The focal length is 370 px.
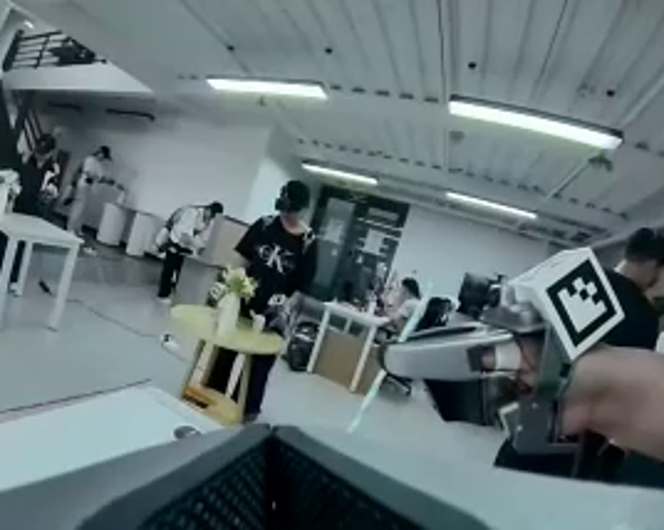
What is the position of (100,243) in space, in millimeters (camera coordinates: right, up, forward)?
(-3001, 249, 4291)

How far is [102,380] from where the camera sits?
2073 mm

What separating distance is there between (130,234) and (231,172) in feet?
5.248

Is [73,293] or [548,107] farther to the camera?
[73,293]

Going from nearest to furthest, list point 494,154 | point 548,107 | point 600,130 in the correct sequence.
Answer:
point 600,130 < point 548,107 < point 494,154

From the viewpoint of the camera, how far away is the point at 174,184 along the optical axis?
4.396 meters

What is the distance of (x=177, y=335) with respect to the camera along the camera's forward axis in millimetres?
3325

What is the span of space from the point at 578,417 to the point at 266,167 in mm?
4460

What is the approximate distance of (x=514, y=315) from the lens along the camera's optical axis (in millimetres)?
303

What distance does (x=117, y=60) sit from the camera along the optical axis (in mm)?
3355

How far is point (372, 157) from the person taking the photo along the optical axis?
4911 millimetres

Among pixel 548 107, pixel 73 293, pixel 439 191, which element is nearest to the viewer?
pixel 548 107

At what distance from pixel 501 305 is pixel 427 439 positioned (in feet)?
10.248

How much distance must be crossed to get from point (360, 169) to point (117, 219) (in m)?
3.252

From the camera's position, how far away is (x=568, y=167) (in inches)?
145.32

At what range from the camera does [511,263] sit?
15.877 feet

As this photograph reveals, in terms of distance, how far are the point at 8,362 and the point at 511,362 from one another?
8.308ft

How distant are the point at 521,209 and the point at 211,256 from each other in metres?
3.727

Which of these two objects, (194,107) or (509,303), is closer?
(509,303)

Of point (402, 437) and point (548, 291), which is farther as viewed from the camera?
point (402, 437)

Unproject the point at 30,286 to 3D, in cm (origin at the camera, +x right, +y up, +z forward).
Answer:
(-293.8, -25.3, 297.7)

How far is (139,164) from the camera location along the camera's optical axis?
441.0 cm

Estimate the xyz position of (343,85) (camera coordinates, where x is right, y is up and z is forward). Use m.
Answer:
(0.148, 1.751, 3.458)
